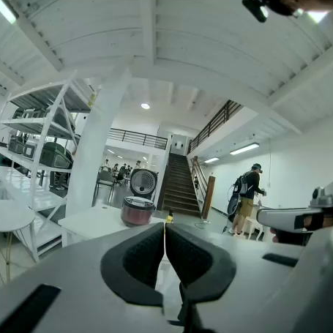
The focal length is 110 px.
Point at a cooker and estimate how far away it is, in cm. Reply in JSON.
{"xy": [138, 211], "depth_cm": 71.9}
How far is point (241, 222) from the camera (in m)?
1.92
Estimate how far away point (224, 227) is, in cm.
246.4
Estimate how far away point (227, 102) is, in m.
2.98
